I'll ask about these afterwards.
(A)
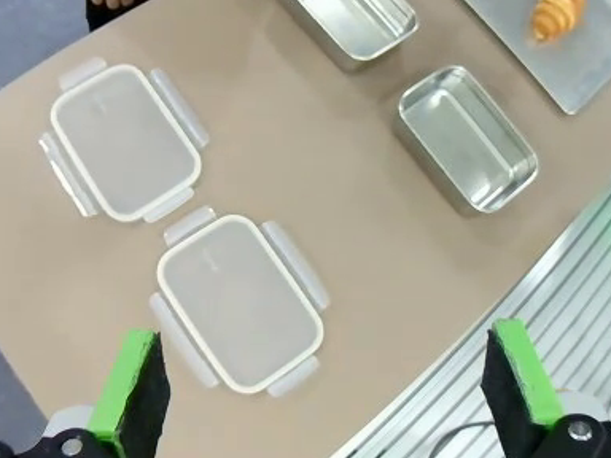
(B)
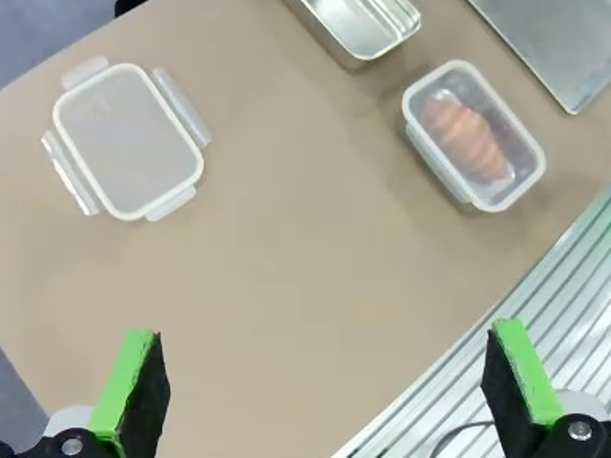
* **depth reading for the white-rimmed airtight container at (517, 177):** 730 millimeters
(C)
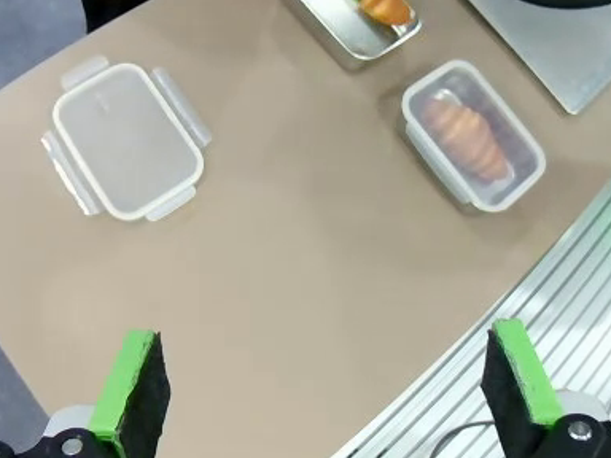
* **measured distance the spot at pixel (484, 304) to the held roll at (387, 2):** 401 millimeters
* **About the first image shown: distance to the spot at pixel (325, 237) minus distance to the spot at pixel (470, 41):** -118 millimeters
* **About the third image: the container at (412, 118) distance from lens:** 688 millimeters
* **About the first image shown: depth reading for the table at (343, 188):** 707 millimeters
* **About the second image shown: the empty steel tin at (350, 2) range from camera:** 776 millimeters
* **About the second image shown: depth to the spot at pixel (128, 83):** 683 millimeters
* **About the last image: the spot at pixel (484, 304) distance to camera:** 703 millimeters
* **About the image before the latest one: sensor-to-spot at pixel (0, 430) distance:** 1365 millimeters
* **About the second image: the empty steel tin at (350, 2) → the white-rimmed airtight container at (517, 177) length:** 340 millimeters
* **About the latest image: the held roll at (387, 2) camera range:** 679 millimeters
